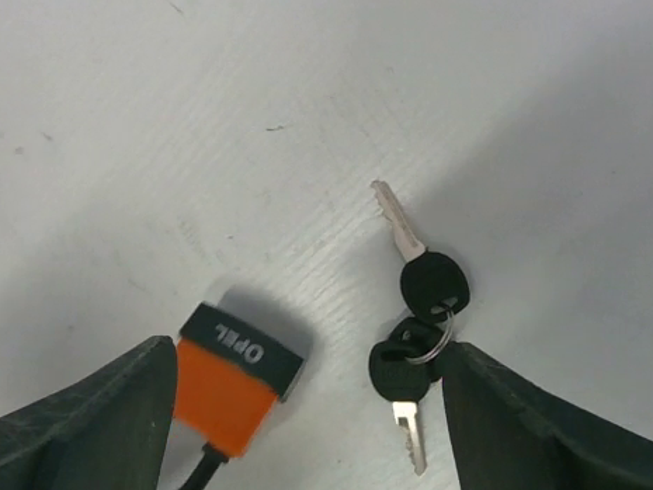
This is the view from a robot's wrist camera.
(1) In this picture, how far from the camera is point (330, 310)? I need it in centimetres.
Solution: 23.1 centimetres.
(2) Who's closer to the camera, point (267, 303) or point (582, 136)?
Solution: Point (582, 136).
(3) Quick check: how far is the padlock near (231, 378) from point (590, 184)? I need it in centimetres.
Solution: 14.0 centimetres.
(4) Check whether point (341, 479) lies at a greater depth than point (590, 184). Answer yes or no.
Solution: Yes.
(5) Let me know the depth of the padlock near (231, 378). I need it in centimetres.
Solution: 21.9 centimetres.
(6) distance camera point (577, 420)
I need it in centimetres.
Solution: 9.3 centimetres.
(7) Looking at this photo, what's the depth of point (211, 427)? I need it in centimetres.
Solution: 21.9 centimetres.
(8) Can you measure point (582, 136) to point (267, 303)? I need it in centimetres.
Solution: 12.7 centimetres.
